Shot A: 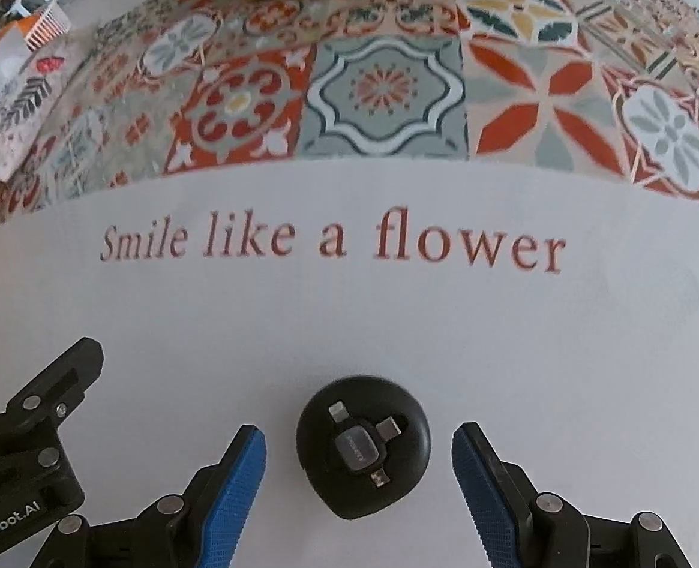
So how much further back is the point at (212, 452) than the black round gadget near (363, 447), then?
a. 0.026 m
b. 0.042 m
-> b.
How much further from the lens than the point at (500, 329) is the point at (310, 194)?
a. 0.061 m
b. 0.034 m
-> b.
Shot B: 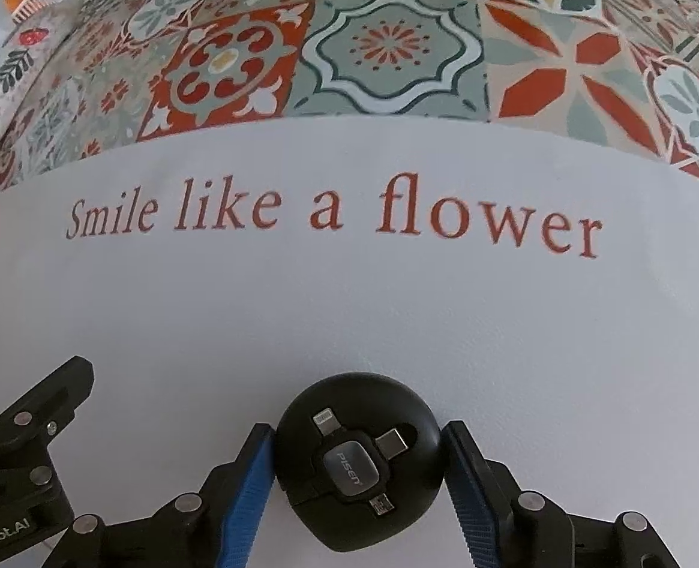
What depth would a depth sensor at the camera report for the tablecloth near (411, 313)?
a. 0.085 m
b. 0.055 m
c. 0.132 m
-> c.
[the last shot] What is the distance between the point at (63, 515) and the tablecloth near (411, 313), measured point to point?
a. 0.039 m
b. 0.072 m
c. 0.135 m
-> c.
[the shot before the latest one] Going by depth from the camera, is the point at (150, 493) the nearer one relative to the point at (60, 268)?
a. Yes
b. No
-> a.
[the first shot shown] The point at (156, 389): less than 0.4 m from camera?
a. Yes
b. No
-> a.
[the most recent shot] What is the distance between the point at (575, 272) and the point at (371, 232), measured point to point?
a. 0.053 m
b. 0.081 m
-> b.
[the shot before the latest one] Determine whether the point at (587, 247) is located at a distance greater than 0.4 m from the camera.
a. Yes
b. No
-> b.
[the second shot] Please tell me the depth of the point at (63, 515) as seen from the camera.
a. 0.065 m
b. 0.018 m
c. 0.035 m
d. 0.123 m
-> a.
